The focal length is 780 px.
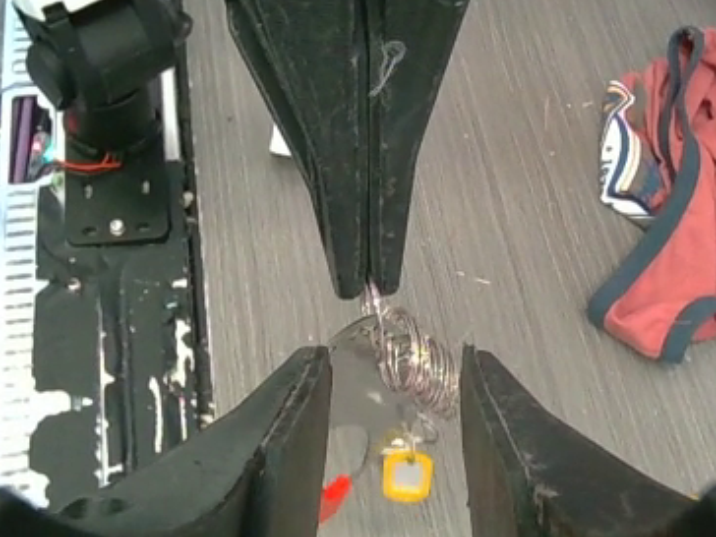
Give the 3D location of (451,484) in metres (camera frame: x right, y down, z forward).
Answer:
(0.061, 0.140, 0.499)

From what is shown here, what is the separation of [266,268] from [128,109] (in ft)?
0.467

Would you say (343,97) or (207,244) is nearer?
(343,97)

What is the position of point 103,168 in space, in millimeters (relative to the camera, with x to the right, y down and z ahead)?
(-182, -72, 565)

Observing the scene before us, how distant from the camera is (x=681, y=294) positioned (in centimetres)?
54.9

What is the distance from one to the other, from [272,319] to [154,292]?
0.271ft

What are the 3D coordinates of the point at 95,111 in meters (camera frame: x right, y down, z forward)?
(-0.172, -0.103, 0.516)

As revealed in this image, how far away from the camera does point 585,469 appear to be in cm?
8.4

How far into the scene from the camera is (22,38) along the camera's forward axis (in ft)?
2.045

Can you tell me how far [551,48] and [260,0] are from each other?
0.603 m

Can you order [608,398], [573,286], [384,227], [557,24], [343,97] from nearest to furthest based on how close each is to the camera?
1. [343,97]
2. [384,227]
3. [608,398]
4. [573,286]
5. [557,24]

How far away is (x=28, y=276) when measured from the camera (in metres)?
0.533

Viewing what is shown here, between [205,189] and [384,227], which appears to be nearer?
[384,227]

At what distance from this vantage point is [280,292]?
54.9cm

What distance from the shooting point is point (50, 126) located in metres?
0.590

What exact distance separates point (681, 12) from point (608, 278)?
31.7cm

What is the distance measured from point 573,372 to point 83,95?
14.62 inches

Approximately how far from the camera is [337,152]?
0.155m

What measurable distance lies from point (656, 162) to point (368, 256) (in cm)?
49.7

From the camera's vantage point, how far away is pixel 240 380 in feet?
1.698

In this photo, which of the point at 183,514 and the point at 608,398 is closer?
the point at 183,514

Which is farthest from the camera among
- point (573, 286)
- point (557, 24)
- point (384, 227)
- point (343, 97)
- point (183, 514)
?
point (557, 24)

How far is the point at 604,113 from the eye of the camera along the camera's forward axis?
0.653 m
